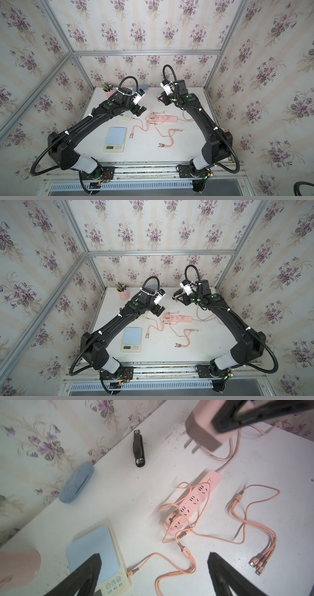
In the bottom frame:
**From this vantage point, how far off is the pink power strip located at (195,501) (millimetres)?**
320 millimetres

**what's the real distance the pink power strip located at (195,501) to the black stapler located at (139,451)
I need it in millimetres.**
238 millimetres

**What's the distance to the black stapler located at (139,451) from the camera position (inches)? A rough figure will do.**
15 inches

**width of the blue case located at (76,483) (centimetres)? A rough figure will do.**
6 centimetres

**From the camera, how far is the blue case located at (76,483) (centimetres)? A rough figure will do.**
39 centimetres

